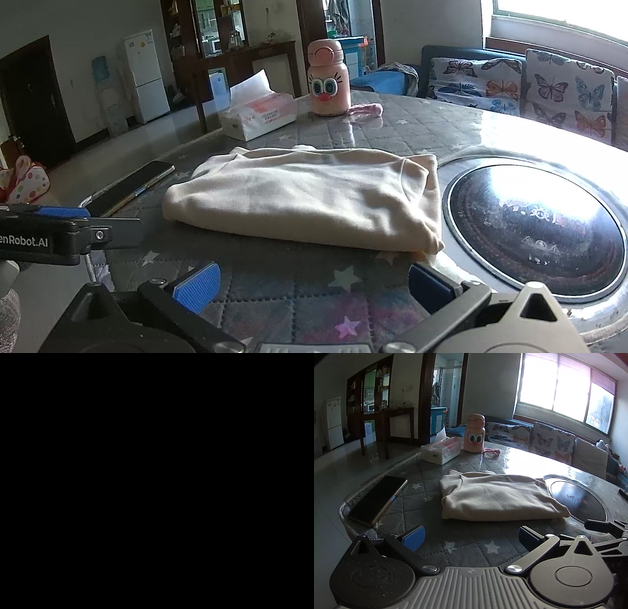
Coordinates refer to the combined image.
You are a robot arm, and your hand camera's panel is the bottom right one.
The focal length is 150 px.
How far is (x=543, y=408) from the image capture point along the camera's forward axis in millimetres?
2190

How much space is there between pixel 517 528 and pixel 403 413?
9.053 feet

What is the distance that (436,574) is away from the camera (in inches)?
2.27

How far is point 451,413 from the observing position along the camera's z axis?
3.71 meters

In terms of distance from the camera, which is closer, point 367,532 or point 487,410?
point 367,532

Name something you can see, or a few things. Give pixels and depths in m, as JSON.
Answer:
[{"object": "quilted grey star-patterned table cover", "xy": [463, 542], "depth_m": 0.226}, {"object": "folded beige garment", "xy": [494, 497], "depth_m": 0.290}, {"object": "pink cartoon bottle", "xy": [474, 433], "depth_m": 0.523}, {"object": "tissue box", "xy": [441, 449], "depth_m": 0.419}, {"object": "black phone", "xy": [379, 499], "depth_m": 0.271}, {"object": "butterfly-print sofa", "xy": [545, 440], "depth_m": 1.643}]

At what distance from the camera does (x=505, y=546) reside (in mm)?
225

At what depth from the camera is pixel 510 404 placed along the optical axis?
5.890 feet

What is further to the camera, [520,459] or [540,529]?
[520,459]

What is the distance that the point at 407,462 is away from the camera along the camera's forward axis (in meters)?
0.45

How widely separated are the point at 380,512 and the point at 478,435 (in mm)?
431

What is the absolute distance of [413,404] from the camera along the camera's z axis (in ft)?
7.19

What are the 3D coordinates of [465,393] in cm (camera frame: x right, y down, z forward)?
(-10.9, -149.7, 189.0)

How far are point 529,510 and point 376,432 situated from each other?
366.0 cm

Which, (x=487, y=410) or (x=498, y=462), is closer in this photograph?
(x=498, y=462)

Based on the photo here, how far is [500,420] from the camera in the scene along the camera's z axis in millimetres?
1842

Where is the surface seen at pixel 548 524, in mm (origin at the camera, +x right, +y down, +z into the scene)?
(162, 70, 275)

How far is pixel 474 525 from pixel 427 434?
9.191 ft
